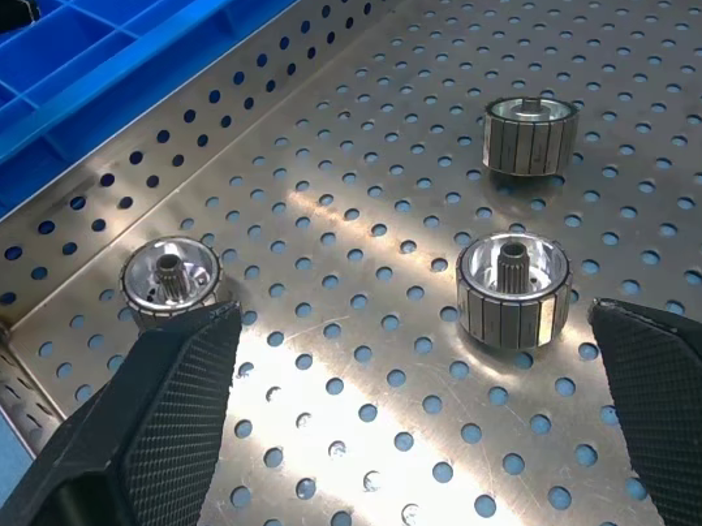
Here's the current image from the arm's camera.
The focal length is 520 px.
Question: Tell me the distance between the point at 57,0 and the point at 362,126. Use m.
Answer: 0.181 m

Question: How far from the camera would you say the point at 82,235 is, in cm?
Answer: 22.5 cm

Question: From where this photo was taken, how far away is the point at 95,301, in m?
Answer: 0.221 m

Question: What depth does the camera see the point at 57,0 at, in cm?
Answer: 27.7 cm

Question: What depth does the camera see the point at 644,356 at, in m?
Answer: 0.083 m

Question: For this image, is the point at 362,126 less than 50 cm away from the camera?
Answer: yep

